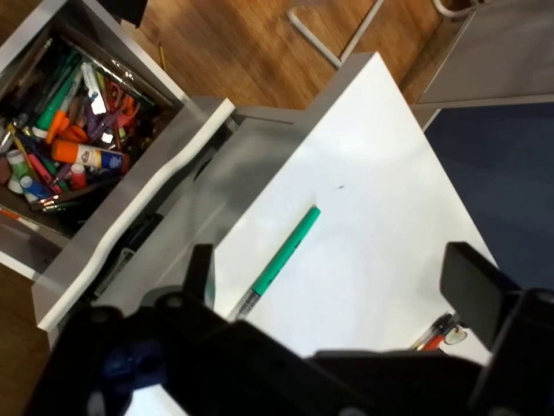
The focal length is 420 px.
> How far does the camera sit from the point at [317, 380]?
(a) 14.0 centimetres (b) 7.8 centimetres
(b)
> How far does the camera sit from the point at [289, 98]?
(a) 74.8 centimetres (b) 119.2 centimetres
(b)
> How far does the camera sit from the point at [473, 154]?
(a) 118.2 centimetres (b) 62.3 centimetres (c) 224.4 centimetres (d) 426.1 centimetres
(a)
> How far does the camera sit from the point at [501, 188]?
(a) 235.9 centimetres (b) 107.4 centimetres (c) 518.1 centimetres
(b)
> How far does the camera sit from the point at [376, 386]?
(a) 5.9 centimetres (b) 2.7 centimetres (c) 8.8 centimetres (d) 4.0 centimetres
(c)
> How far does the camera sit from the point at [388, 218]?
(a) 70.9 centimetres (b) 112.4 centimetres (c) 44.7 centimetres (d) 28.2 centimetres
(c)
